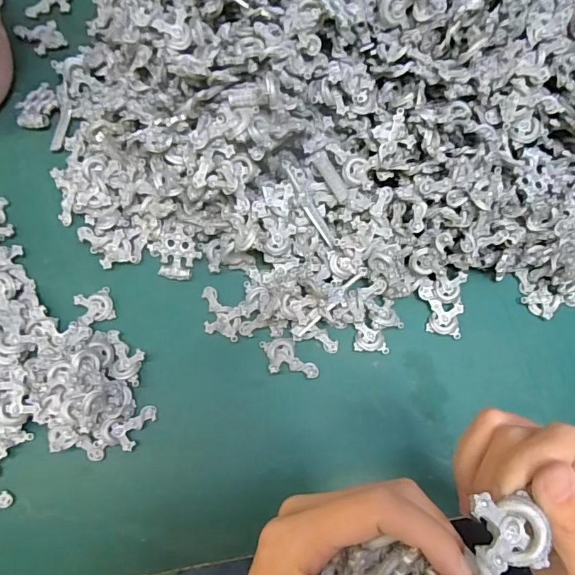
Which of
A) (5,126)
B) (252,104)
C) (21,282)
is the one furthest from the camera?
(5,126)

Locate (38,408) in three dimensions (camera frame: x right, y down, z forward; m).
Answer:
(-0.196, 0.097, 0.355)

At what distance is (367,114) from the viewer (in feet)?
1.33

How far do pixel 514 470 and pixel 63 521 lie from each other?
0.33m

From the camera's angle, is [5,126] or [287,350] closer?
[287,350]

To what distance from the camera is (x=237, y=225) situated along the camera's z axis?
379mm

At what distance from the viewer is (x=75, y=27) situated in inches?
18.83

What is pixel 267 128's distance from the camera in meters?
0.36

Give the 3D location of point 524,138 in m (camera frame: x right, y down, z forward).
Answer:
(0.193, -0.116, 0.400)

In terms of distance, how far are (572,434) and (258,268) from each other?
0.923 ft

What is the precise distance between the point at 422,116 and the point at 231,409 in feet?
0.88

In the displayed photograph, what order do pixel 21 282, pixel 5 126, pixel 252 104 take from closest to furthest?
pixel 252 104 < pixel 21 282 < pixel 5 126

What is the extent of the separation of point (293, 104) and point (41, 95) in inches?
9.40

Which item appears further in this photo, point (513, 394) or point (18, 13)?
point (18, 13)

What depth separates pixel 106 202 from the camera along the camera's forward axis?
1.332ft

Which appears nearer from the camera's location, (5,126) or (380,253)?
(380,253)

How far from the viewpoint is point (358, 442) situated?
359 mm

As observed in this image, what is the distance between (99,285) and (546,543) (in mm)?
363

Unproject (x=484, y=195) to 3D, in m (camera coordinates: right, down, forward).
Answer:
(0.149, -0.066, 0.367)

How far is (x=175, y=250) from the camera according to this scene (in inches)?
15.65

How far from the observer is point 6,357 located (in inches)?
14.08

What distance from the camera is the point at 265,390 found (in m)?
0.37

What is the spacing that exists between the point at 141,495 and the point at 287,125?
1.001 ft
